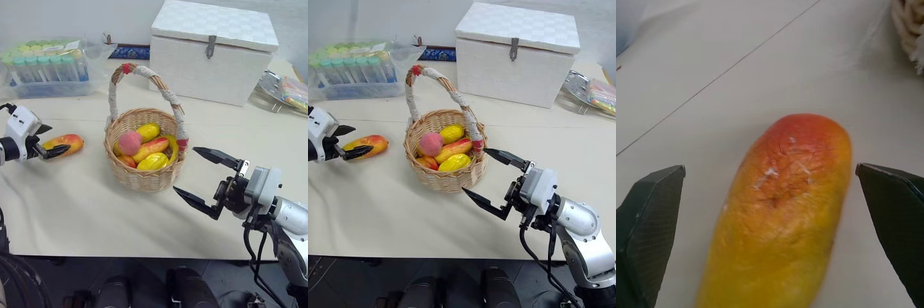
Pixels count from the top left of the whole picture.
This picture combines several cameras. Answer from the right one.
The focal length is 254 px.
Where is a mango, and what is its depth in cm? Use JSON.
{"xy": [784, 212], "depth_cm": 10.2}
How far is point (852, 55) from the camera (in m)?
0.20
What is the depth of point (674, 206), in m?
0.09
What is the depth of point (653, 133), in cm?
21.0
